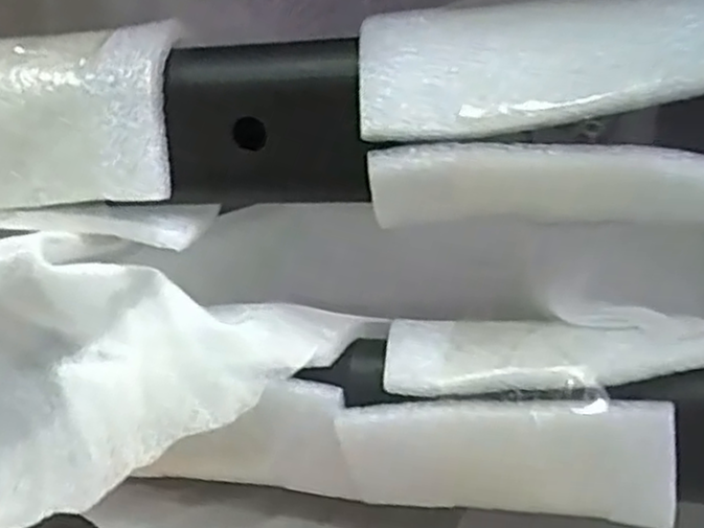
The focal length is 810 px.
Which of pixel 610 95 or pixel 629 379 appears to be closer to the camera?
pixel 610 95

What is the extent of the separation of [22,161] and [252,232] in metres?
0.064

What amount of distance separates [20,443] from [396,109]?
0.466 ft

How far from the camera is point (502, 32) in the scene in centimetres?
17.1

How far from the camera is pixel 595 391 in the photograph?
185 millimetres

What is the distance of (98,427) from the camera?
21.4 cm

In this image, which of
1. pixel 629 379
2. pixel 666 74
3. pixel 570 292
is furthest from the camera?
pixel 570 292

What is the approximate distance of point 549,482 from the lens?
0.658 feet

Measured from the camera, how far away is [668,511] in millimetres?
199

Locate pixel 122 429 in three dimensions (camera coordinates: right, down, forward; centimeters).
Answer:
(-5.9, 4.2, 21.0)

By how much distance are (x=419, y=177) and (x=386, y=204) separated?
0.050 feet

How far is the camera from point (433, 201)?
0.588ft

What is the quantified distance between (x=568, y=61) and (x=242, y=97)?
7.5cm

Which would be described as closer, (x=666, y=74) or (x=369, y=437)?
(x=666, y=74)

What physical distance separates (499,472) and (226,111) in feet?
0.363

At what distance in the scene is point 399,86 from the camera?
167mm

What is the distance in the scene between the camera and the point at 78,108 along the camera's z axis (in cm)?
19.1

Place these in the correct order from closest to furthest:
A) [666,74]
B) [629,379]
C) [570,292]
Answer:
[666,74]
[629,379]
[570,292]

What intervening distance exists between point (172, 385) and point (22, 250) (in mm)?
49

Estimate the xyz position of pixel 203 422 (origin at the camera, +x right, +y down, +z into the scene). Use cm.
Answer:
(-3.6, 3.9, 19.9)

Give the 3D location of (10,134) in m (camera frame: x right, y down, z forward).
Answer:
(-0.084, -0.032, 0.198)

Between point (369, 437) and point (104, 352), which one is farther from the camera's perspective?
point (104, 352)

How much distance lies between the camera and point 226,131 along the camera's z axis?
0.195m
